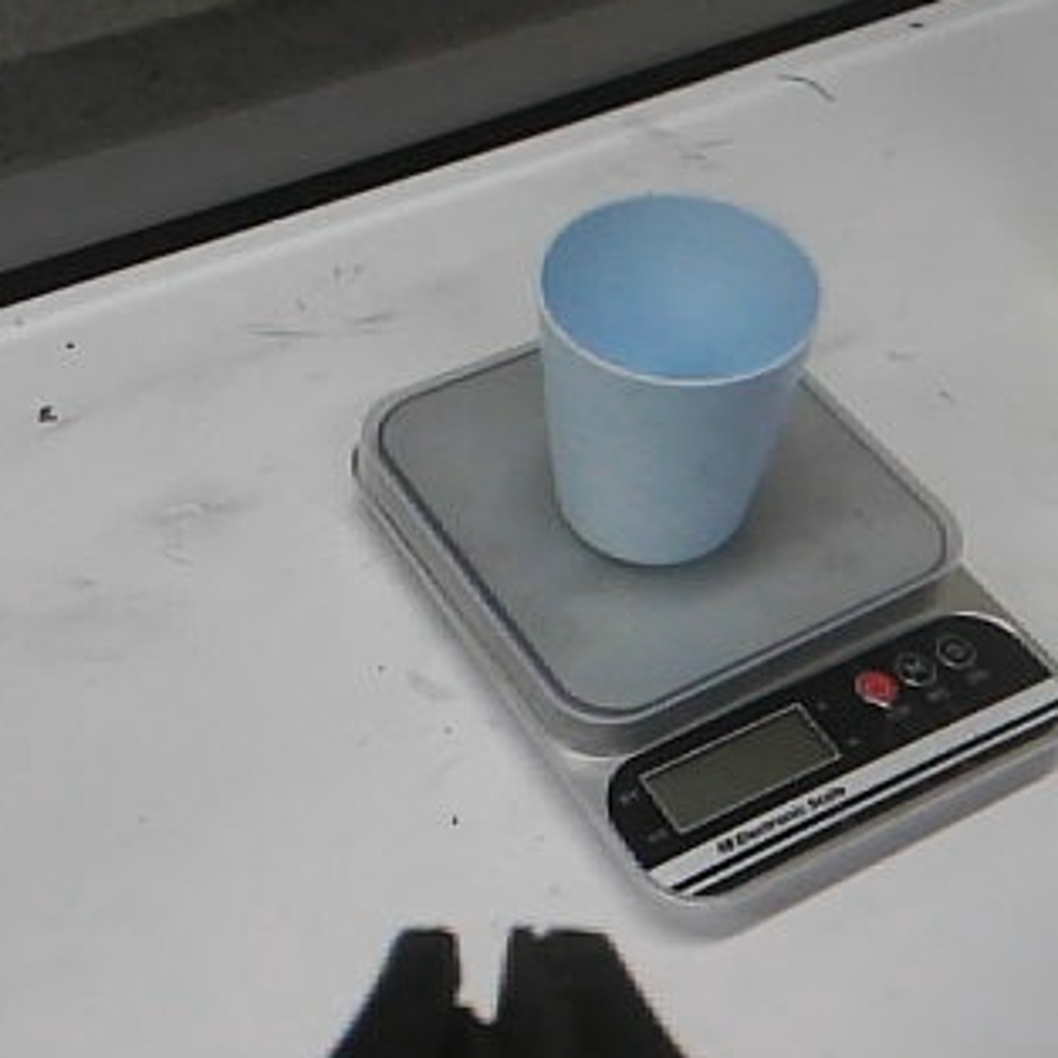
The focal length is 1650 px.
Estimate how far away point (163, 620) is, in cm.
51.4
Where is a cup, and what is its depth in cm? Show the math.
Position in the image: (677, 305)
Edges: (681, 197), (681, 562)
Apparent size = 562 - 197 = 365 px
Real size ~ 10.0 cm
Depth = focal length * real size / apparent size = 1650 * 10.0 / 365 = 45.2 cm
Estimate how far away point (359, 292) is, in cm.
61.4
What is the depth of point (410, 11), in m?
0.599
